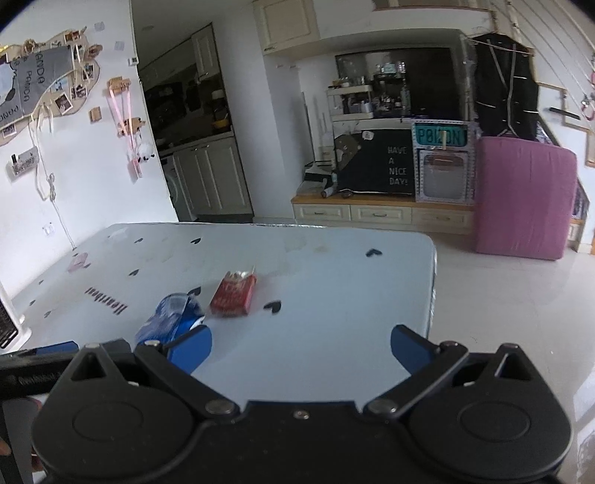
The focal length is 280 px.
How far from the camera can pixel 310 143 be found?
246.0cm

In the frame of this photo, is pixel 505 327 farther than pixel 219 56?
No

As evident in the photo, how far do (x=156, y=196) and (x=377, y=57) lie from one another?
1.940 metres

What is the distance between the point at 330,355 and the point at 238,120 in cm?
230.3

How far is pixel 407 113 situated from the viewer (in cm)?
169.1

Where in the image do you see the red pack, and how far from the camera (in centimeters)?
(234, 294), 39.1 centimeters

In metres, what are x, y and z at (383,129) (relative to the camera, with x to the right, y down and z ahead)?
(0.559, -0.929, 1.772)

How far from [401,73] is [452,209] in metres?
1.042

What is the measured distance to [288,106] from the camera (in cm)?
210.3

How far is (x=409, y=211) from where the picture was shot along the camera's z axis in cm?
194.0

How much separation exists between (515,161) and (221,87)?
245.0cm

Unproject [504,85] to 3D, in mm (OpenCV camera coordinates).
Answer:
(1216, -1061, 1103)

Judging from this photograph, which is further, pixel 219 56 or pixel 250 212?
pixel 250 212

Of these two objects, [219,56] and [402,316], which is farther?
[219,56]

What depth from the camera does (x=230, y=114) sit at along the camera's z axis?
83.13 inches

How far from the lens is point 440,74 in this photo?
1612 millimetres

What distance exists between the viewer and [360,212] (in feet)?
6.998

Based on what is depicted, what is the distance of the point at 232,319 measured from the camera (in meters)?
0.379
